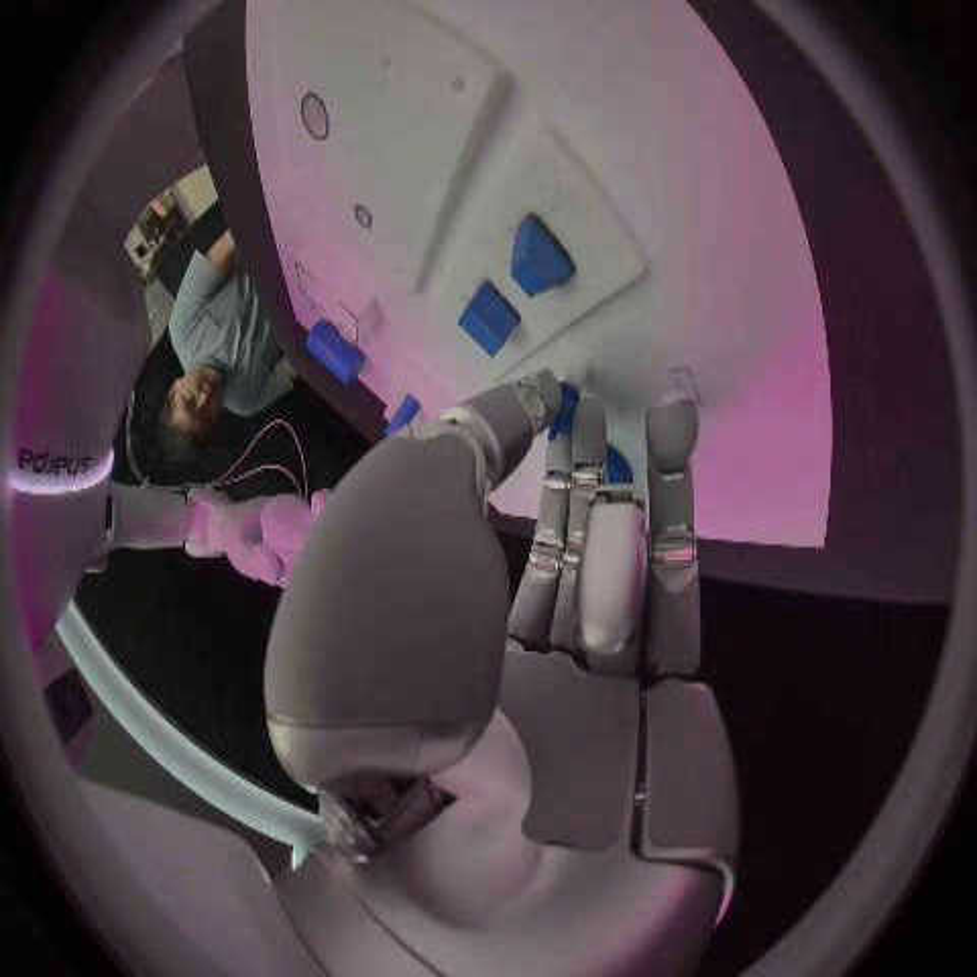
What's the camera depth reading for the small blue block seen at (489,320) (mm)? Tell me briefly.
I'd say 109mm.
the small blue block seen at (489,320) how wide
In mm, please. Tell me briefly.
I'd put it at 21mm.
